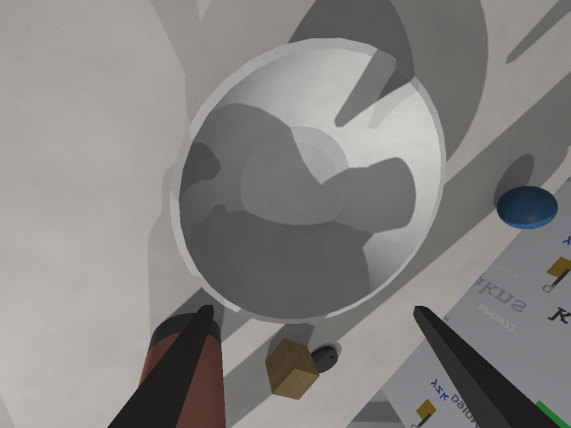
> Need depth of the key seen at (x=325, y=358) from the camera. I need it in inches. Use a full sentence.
From where the picture was taken, the key seen at (x=325, y=358) is about 8 in away.
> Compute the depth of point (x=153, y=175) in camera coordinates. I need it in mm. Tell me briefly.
Point (x=153, y=175) is at a depth of 121 mm.
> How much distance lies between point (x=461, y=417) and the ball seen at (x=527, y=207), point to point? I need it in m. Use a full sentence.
Between point (x=461, y=417) and the ball seen at (x=527, y=207), the distance is 0.44 m.
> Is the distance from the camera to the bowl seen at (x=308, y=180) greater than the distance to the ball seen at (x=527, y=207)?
No.
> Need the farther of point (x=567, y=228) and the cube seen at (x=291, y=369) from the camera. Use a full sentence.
In this photo, of point (x=567, y=228) and the cube seen at (x=291, y=369), the more distant one is point (x=567, y=228).
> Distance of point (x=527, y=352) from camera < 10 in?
No.
